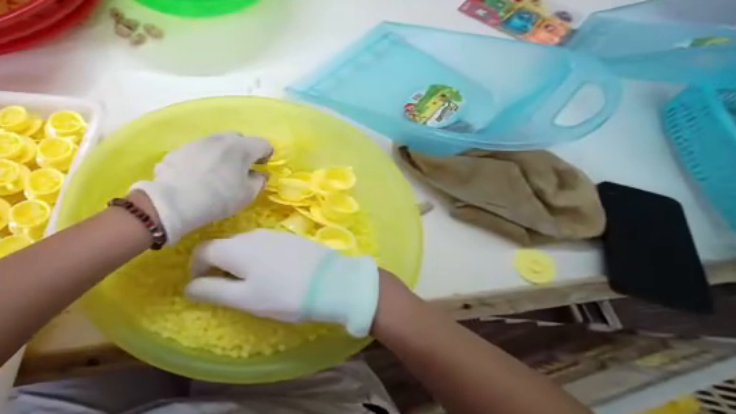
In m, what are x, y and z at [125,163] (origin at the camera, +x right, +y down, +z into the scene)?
(-0.199, -0.041, 0.339)

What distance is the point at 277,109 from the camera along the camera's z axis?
0.393 metres

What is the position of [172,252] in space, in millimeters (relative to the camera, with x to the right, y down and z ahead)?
(-164, 55, 375)

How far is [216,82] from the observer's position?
472mm

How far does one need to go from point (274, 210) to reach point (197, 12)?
0.311 metres

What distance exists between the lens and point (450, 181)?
0.508 meters

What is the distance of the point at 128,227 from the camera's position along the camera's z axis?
263 millimetres

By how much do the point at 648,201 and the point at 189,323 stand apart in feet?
1.681

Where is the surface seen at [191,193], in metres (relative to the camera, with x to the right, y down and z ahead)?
(-0.115, -0.008, 0.287)

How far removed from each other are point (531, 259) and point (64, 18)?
1.981 ft

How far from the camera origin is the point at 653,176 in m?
0.625

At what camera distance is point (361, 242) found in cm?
41.8

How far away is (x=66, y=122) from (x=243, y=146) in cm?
19.1

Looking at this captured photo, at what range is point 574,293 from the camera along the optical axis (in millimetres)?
511

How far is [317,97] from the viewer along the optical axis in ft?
1.626

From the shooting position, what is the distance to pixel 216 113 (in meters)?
0.374
